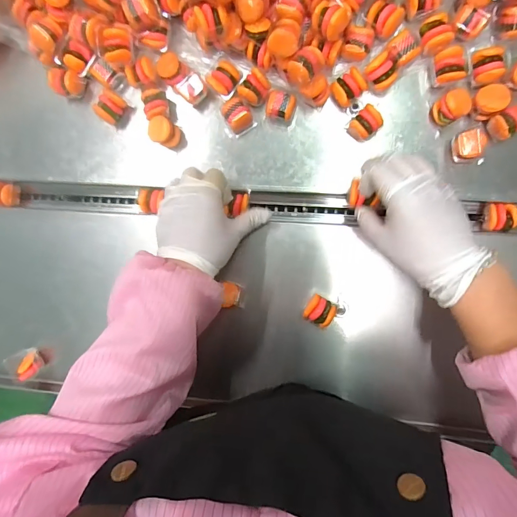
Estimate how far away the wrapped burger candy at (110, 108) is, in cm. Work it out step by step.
Edges: (96, 99), (125, 116)
Actual size: about 4.0 cm
Apparent size = sqrt((125 - 96)^2 + (116 - 99)^2) = 34 px
Focal length: about 360 px
Distance = focal length * actual size / apparent size = 360 * 4.0 / 34 = 42.4 cm
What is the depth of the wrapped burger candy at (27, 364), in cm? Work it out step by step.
Edges: (8, 373), (42, 355)
Actual size: about 4.9 cm
Apparent size = sqrt((42 - 8)^2 + (373 - 355)^2) = 38 px
Distance = focal length * actual size / apparent size = 360 * 4.9 / 38 = 46.4 cm
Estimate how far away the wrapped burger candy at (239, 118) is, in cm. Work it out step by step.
Edges: (230, 97), (246, 131)
Actual size: about 4.3 cm
Apparent size = sqrt((246 - 230)^2 + (131 - 97)^2) = 38 px
Distance = focal length * actual size / apparent size = 360 * 4.3 / 38 = 40.7 cm
